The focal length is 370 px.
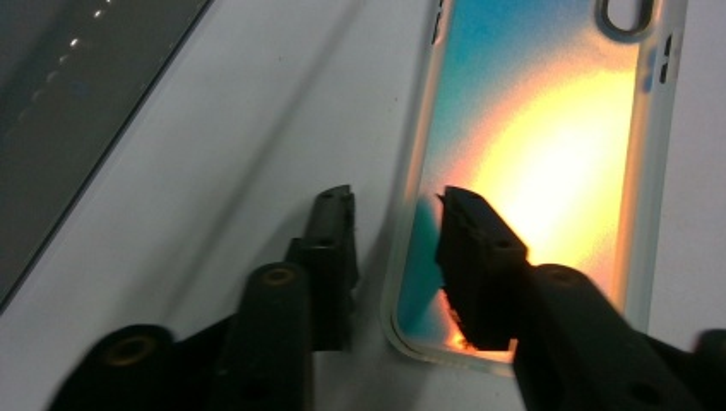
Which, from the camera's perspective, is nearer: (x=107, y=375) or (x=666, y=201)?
(x=107, y=375)

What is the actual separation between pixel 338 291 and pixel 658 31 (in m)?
0.138

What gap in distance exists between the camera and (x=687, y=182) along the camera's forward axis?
0.389 feet

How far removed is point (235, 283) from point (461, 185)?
0.243 feet

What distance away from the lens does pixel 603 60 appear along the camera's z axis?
0.122 meters

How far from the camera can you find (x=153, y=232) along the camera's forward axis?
0.110 m

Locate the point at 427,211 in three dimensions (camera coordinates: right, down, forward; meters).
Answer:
(0.020, 0.002, 0.114)

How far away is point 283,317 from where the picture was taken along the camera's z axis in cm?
6.0

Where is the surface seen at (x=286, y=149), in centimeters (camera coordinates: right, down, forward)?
(-2.4, -1.7, 11.5)

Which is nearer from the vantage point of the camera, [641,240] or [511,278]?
[511,278]

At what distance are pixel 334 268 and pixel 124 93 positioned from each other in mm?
90

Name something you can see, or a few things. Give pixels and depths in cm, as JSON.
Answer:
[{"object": "phone case", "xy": [548, 161], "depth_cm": 11.7}]

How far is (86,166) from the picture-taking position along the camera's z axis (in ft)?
0.354

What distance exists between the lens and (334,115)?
11.7 cm

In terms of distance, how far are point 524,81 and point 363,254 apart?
0.250ft

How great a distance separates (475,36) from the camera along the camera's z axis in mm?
121

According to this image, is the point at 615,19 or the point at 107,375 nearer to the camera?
the point at 107,375

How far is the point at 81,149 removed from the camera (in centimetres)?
10.9
